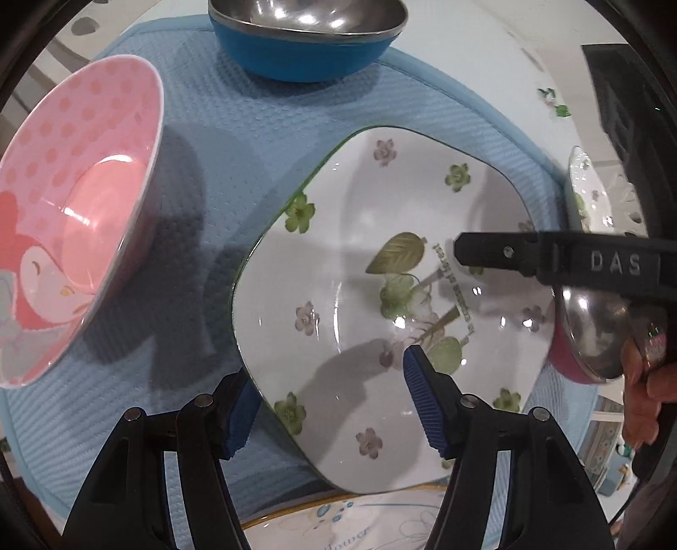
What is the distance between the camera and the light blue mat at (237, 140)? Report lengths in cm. 14.4 cm, roughly.
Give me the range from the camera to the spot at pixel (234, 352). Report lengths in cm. Maybe 13.6 cm.
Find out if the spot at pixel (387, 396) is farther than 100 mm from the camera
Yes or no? Yes.
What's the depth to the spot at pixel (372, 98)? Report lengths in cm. Looks like 17.4 cm.
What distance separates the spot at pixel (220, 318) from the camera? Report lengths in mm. That's 136 mm.
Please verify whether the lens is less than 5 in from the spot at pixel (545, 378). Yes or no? No.
